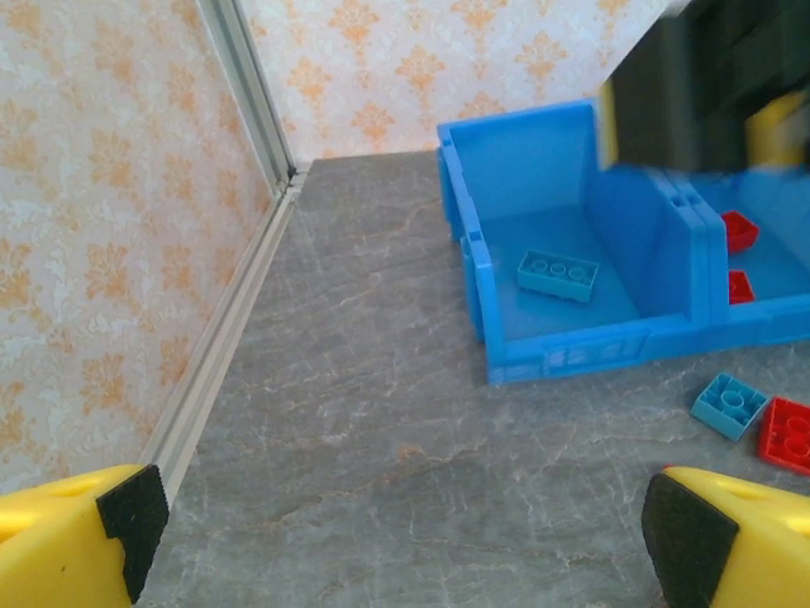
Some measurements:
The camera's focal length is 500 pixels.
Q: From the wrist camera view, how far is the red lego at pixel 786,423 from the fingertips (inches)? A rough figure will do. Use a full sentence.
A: Distance from the claw tips to the red lego at pixel 786,423 is estimated at 13 inches.
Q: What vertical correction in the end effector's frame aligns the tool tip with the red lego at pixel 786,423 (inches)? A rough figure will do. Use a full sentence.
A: In the gripper's own frame, the vertical correction needed to align with the red lego at pixel 786,423 is 5 inches down.
